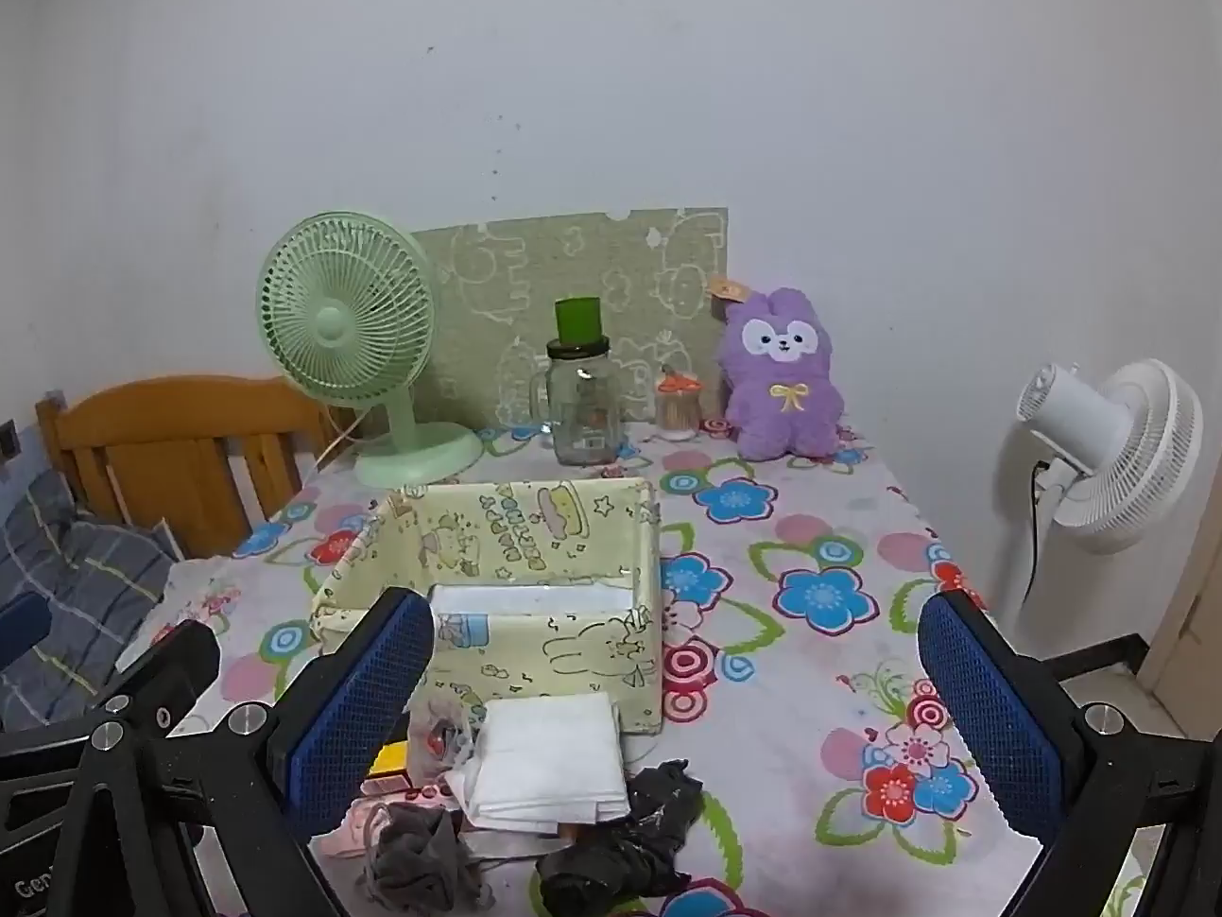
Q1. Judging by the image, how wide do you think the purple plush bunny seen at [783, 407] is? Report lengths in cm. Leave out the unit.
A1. 12

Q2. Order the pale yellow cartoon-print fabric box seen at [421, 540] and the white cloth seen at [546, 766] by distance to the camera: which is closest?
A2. white cloth

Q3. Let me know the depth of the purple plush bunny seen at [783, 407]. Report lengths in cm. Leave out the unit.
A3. 64

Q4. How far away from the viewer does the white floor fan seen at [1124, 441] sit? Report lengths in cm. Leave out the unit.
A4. 60

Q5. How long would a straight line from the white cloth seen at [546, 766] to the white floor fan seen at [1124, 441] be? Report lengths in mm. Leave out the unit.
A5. 764

